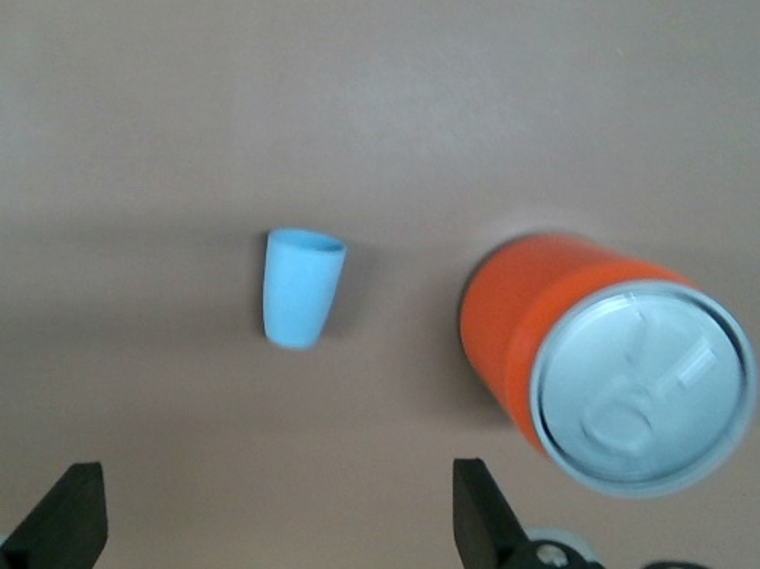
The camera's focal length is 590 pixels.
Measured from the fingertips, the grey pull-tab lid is 0.371m away.
